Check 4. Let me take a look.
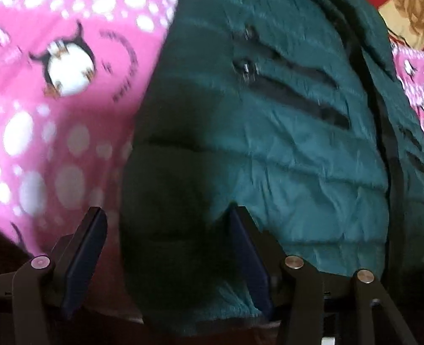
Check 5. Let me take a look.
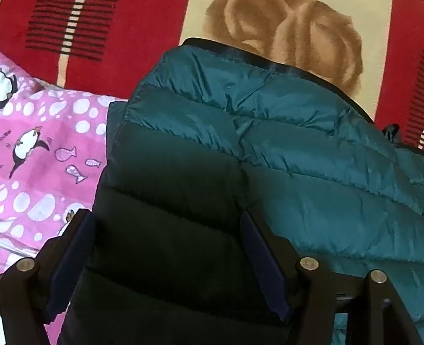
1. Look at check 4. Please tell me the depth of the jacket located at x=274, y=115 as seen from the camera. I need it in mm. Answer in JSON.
{"value_mm": 152}
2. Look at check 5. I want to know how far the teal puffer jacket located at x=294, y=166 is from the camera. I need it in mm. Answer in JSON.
{"value_mm": 147}
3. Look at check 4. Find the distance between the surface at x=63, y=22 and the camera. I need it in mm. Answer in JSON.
{"value_mm": 132}
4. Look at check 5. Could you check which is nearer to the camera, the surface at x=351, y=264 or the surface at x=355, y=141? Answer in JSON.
{"value": "surface at x=351, y=264"}
